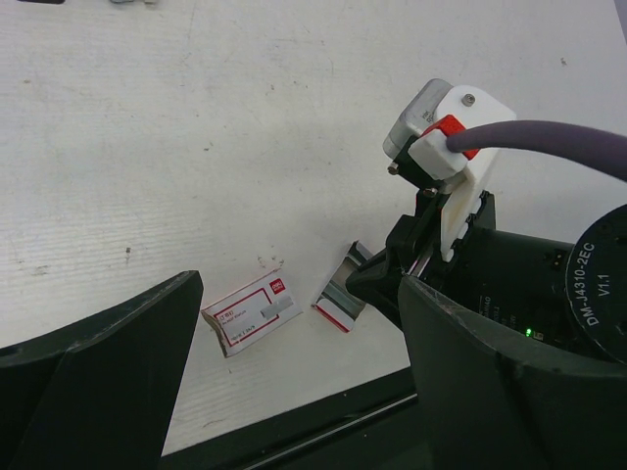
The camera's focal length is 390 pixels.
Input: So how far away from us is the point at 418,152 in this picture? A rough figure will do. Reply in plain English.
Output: 15 centimetres from the camera.
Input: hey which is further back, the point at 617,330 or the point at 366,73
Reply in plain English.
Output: The point at 366,73 is more distant.
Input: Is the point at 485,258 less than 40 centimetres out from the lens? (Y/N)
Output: Y
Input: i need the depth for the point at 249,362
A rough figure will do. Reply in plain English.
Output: 29 centimetres, roughly.
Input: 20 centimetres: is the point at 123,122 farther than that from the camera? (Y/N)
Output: Y
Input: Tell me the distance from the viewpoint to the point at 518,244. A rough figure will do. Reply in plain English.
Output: The point at 518,244 sits about 20 centimetres away.
